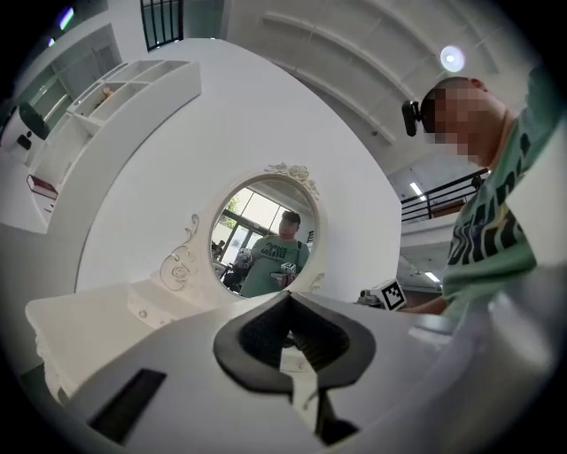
<question>By how much does the camera's distance to the spot at pixel (279, 106) exceed its distance to the spot at pixel (182, 272)?</question>
<answer>Close to 36.4 cm.</answer>
<question>which of the spot at pixel (339, 118) and the spot at pixel (230, 234) does the camera see from farther away</question>
<answer>The spot at pixel (339, 118) is farther.</answer>
<question>what is distance between the spot at pixel (279, 106) and the spot at pixel (230, 234)</question>
<answer>About 94.7 cm.</answer>
